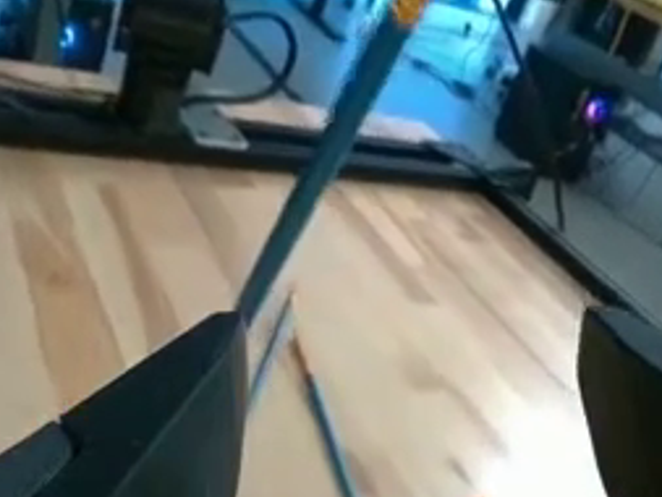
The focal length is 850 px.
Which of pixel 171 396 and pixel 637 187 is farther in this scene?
pixel 637 187

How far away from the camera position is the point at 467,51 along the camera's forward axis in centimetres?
463.0

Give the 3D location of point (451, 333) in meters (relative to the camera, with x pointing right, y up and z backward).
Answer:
(0.089, -0.062, -0.633)

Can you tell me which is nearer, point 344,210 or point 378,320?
point 378,320

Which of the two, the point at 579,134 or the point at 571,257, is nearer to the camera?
the point at 571,257

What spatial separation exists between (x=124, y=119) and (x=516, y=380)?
0.38 metres

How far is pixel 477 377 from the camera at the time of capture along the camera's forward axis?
59.2 cm

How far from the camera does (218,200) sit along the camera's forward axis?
0.70 metres

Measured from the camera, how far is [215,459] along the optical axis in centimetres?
9.1

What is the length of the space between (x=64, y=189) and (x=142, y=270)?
0.355 feet

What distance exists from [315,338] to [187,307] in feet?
0.28

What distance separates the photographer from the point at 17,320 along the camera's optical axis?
1.603 ft

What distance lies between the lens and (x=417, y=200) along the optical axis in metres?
0.84

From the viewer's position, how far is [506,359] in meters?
0.63

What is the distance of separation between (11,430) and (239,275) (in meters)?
0.22

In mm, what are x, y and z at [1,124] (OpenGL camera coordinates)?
(-251, 95, -653)

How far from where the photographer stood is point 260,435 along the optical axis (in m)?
0.47

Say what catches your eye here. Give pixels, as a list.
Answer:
- blue paintbrush [336, 126]
- blue handle [307, 202]
